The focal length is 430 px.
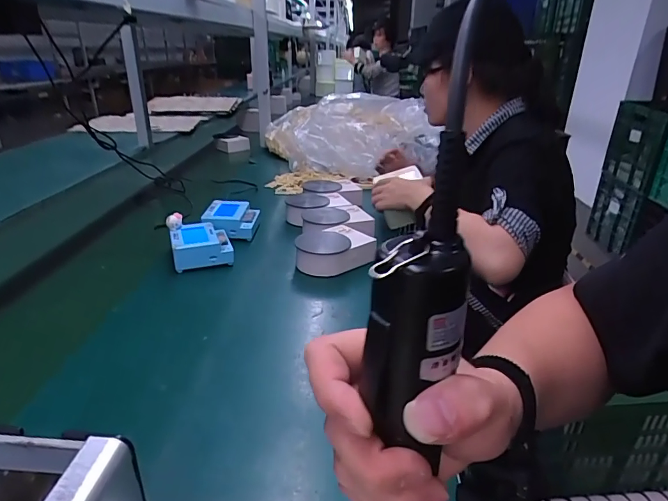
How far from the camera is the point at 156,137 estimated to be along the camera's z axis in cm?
192.3

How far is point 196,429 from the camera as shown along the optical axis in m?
0.44

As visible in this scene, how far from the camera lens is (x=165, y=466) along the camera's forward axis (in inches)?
15.62

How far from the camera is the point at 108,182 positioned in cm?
120.1

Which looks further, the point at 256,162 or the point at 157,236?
the point at 256,162

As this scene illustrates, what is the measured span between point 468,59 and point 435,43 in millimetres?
67

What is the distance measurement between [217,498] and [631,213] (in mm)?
2388

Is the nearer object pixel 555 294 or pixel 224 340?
pixel 555 294

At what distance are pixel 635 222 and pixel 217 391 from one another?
2.30 meters

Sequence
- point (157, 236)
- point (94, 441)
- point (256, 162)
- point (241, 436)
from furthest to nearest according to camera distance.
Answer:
point (256, 162) → point (157, 236) → point (241, 436) → point (94, 441)

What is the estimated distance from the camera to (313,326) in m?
0.60

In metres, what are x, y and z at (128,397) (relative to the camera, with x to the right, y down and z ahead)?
(-0.226, 0.162, 0.477)

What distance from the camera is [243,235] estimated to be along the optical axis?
84.2 cm

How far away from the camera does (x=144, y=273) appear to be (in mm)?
737

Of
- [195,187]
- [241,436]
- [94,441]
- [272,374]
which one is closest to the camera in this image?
[94,441]

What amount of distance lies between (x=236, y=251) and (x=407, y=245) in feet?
2.26

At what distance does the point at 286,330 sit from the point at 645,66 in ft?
7.77

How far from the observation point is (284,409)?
18.53 inches

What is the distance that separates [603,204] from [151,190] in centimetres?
227.8

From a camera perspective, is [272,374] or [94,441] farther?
[272,374]

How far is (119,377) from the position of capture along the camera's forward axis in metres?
0.51

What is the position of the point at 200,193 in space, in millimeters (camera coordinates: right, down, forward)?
(-367, -155, 1190)

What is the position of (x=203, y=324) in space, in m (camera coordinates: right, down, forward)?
(-0.178, 0.100, 0.590)
